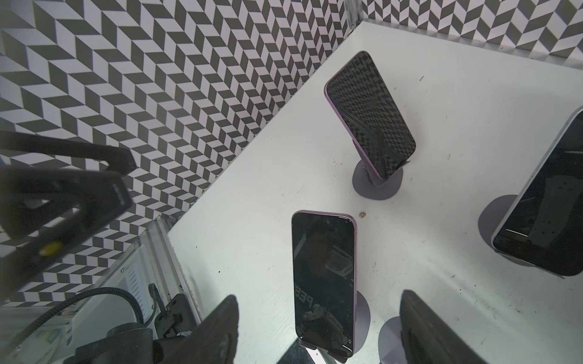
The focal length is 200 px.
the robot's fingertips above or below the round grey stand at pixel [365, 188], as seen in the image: below
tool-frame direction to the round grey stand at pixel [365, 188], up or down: down
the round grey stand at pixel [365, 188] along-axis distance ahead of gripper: 25.2 centimeters
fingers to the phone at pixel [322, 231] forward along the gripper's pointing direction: 10.9 centimeters
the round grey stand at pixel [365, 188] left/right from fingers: right: 10.2 centimeters
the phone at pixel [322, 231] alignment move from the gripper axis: right: 1.8 centimeters and down: 4.4 centimeters
